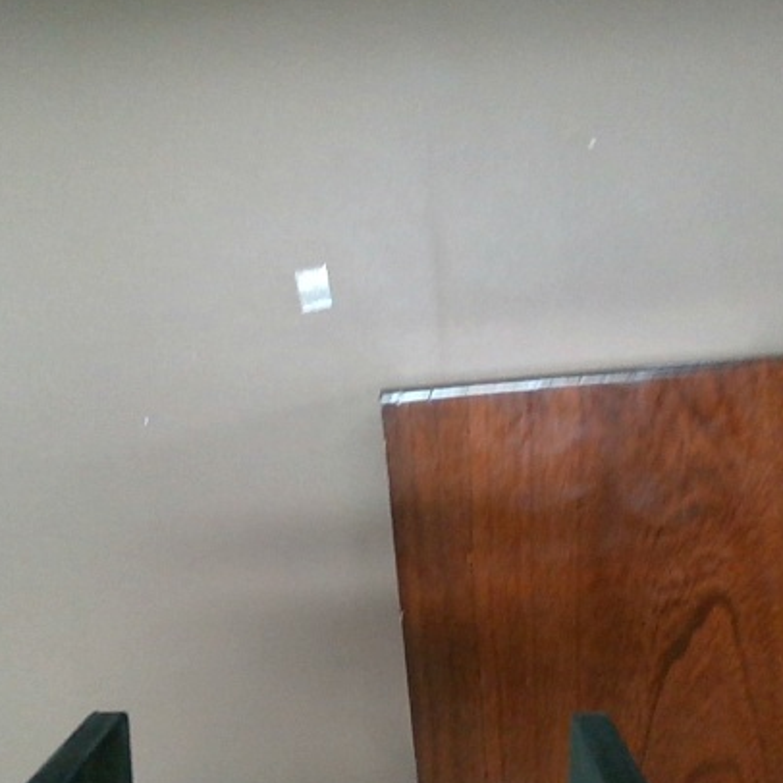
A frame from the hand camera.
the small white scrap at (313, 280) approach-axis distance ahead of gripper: 0.41 m
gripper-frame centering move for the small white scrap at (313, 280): left: 0.05 m, then up: 0.16 m
